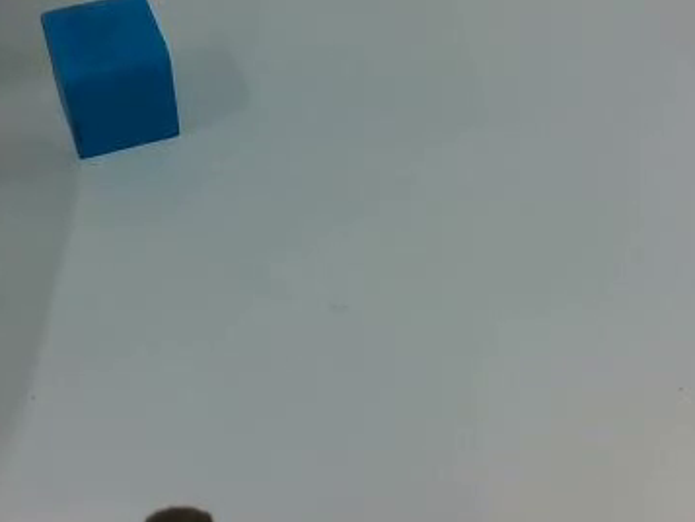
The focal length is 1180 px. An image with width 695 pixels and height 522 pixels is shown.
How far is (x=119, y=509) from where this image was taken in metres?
0.425

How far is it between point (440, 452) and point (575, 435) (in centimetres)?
5.1

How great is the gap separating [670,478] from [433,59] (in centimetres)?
24.4

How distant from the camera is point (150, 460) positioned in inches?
17.27

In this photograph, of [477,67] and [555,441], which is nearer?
[555,441]

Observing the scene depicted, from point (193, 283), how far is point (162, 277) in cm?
1.4

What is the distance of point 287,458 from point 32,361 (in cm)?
11.2

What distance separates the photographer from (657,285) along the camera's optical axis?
49.8 centimetres

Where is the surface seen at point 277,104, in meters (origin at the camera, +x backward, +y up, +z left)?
(-0.567, 0.075, 0.034)

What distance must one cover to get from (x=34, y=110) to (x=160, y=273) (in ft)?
0.406

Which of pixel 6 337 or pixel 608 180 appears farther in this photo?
pixel 608 180

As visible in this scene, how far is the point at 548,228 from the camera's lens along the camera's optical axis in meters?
0.517

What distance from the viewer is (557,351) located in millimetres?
475

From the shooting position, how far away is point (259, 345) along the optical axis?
0.474 metres

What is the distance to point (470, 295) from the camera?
49.3cm

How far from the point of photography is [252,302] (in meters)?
0.488

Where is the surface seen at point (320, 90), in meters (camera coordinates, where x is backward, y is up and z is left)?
(-0.573, 0.083, 0.013)

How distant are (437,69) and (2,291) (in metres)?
0.235

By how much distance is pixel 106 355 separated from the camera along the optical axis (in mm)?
470

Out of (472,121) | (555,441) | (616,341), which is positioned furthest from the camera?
(472,121)

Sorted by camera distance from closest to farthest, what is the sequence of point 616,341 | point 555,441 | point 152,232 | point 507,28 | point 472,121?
point 555,441, point 616,341, point 152,232, point 472,121, point 507,28

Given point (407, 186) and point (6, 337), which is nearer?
point (6, 337)

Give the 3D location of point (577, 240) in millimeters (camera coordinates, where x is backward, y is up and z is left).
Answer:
(-514, 9, -97)
